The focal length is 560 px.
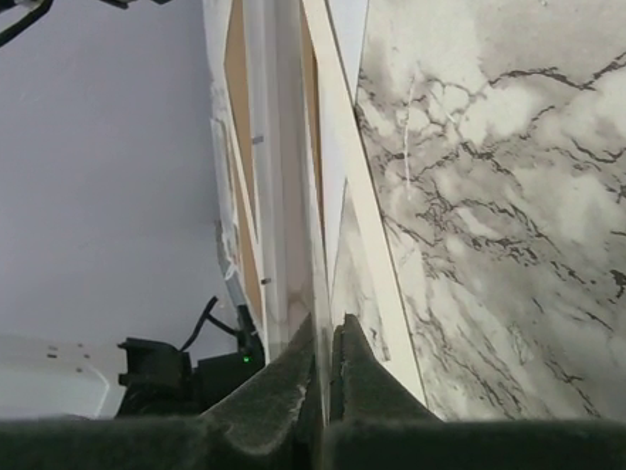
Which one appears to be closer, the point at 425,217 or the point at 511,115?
the point at 511,115

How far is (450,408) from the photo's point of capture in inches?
7.50

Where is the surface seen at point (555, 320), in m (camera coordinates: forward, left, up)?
(0.131, -0.059, -0.021)

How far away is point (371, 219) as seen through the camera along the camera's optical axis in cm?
23.7

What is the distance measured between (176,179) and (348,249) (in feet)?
1.850

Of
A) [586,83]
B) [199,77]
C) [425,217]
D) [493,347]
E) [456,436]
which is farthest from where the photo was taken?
[199,77]

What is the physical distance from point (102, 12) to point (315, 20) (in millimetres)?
499

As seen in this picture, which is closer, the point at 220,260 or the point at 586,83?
the point at 586,83

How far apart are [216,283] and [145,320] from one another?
0.123 m

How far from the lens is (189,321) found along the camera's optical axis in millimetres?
912

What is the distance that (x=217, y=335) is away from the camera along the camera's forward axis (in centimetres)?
68.0

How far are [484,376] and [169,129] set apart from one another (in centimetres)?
66.2

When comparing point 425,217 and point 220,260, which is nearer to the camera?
point 425,217

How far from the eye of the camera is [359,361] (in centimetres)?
10.5

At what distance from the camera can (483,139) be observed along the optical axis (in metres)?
0.151

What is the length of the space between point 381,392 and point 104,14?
2.286ft

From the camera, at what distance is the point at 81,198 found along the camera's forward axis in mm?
771

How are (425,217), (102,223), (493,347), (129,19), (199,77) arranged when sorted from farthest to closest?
1. (102,223)
2. (199,77)
3. (129,19)
4. (425,217)
5. (493,347)

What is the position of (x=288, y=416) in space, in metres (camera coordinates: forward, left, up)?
(0.080, 0.003, -0.026)

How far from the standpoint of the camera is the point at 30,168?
0.735 meters

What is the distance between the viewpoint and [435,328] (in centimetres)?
19.5

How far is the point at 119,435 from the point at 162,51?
2.408ft

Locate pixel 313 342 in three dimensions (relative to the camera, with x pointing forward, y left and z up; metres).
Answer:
(0.117, 0.000, -0.023)
